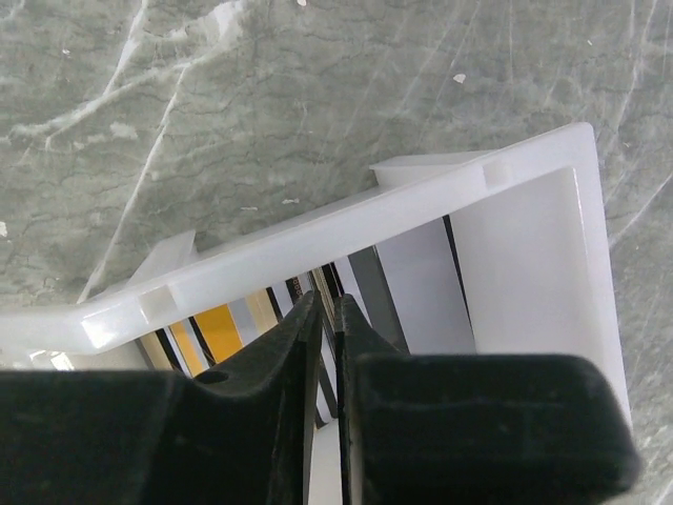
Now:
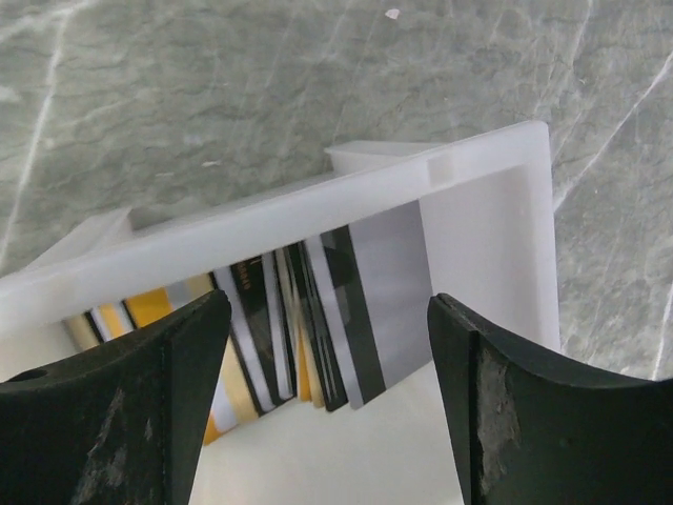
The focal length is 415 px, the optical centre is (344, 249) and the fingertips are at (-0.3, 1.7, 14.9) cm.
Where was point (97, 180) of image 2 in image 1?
[190, 210]
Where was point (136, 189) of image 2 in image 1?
[222, 220]
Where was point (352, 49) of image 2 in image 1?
[422, 107]
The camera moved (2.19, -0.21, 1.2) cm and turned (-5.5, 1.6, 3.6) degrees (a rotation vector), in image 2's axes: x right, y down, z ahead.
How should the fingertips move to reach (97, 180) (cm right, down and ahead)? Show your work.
Match in image 1: (190, 210)
Lens distortion: small
Without the rotation = (190, 210) rotated by (5.5, -1.6, -3.6) degrees = (171, 179)
Parallax in x = 171 - 97 = 74 px
Pixels from centre = 171 - 344 = -173 px
Depth = (focal length * move right - pixels from centre * move ahead) / parallax = (415 * 2.19 - (-173) * 1.2) / 74 = (908.85 - (-207.6)) / 74 = 1116.45 / 74 = 15.1 cm
Right of the camera = (x - centre x) * depth / focal length = (97 - 344) * 15.1 / 415 = -9.0 cm
Down from the camera = (y - centre y) * depth / focal length = (180 - 249) * 15.1 / 415 = -2.5 cm
Offset = (right, down, depth) - fingertips = (-9.0, -2.5, 15.1) - (-0.3, 1.7, 14.9) = (-8.7, -4.2, 0.2) cm
Would closing now pinch that exact spot? no
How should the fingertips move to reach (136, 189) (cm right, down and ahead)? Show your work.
Match in image 1: (222, 220)
Lens distortion: small
Without the rotation = (222, 220) rotated by (5.5, -1.6, -3.6) degrees = (205, 187)
Parallax in x = 205 - 136 = 69 px
Pixels from centre = 205 - 344 = -139 px
Depth = (focal length * move right - pixels from centre * move ahead) / parallax = (415 * 2.19 - (-139) * 1.2) / 69 = (908.85 - (-166.8)) / 69 = 1075.65 / 69 = 15.6 cm
Right of the camera = (x - centre x) * depth / focal length = (136 - 344) * 15.6 / 415 = -7.8 cm
Down from the camera = (y - centre y) * depth / focal length = (189 - 249) * 15.6 / 415 = -2.3 cm
Offset = (right, down, depth) - fingertips = (-7.8, -2.3, 15.6) - (-0.3, 1.7, 14.9) = (-7.5, -4.0, 0.7) cm
Would closing now pinch that exact spot? no
